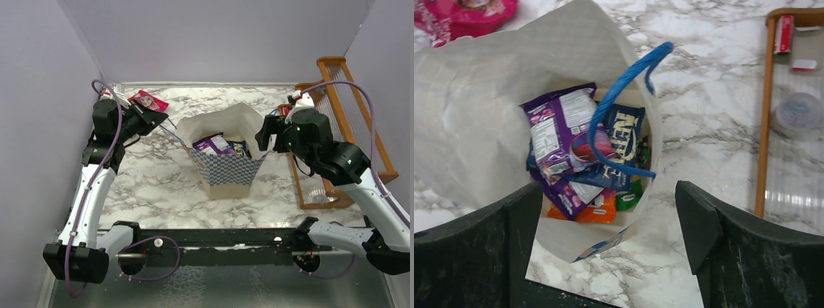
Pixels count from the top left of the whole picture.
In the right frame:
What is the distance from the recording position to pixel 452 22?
1.769 feet

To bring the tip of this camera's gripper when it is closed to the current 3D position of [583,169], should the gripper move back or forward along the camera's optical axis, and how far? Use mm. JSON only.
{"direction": "forward", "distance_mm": 245}

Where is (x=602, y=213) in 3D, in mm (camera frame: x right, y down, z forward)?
(-29, 94, 406)

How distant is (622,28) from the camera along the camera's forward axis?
0.53 meters

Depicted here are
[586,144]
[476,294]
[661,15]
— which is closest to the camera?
[476,294]

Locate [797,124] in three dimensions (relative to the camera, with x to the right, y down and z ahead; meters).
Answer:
(0.274, -0.047, 0.386)

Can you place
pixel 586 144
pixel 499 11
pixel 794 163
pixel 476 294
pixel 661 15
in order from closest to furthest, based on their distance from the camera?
pixel 476 294, pixel 586 144, pixel 794 163, pixel 661 15, pixel 499 11

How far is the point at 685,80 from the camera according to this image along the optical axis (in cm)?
48.3

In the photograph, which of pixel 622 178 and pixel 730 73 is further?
pixel 730 73

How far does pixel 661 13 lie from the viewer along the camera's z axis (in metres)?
0.52

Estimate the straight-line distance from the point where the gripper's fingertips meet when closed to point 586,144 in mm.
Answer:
243

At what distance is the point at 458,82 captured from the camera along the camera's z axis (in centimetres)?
34.3

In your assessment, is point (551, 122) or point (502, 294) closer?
point (502, 294)

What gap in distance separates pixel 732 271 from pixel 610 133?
0.34m

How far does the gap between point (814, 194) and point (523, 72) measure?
50.5 centimetres

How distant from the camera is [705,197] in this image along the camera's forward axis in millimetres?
112

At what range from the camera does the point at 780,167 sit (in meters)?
0.42

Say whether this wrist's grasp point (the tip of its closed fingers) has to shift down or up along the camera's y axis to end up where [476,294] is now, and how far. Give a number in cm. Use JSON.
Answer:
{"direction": "down", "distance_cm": 2.6}

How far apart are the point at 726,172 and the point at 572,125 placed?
0.28 metres

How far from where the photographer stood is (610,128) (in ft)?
1.33

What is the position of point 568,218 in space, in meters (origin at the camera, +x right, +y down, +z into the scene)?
(-0.082, 0.099, 0.396)

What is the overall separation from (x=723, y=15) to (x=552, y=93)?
36.8 centimetres

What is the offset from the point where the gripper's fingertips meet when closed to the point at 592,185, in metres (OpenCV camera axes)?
(-0.037, 0.030, 0.249)

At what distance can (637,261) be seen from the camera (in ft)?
1.45

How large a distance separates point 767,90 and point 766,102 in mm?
22

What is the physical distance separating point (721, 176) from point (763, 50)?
25.1 cm

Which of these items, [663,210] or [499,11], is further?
[499,11]
